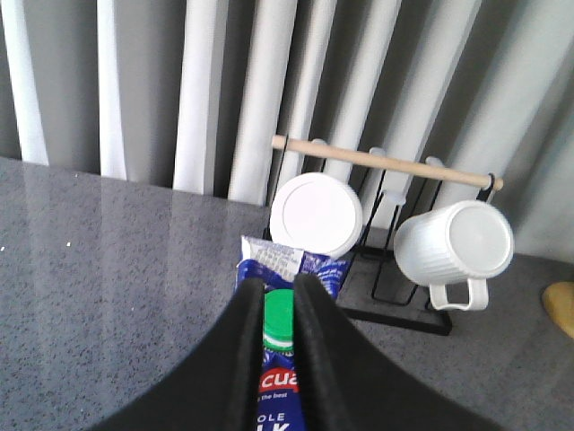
the white mug est. width (millimeters) = 111
Distance (the white mug at (457, 242), the green cap at (278, 327)) (millimeters) = 251
closer to viewer the white mug vs the green cap = green cap
